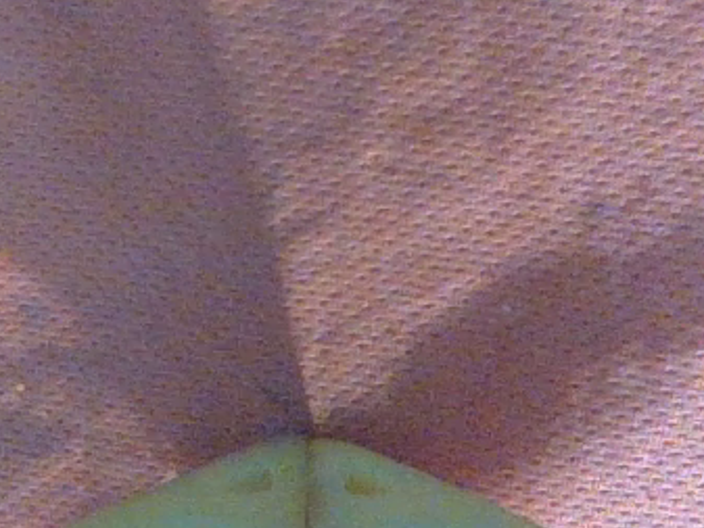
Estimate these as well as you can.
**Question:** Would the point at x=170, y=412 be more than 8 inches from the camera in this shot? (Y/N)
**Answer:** N

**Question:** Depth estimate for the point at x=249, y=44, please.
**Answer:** About 3.2 inches

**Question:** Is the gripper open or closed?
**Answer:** Closed.

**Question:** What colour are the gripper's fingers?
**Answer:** Pale green.

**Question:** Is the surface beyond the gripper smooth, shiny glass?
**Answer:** No, it's textured fabric-like material.

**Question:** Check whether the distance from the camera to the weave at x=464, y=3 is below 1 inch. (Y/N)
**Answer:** N

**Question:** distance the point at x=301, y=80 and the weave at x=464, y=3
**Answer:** About 0.7 inches

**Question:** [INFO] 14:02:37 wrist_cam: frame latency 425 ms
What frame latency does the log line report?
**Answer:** The log line reports a frame latency of 425 ms.

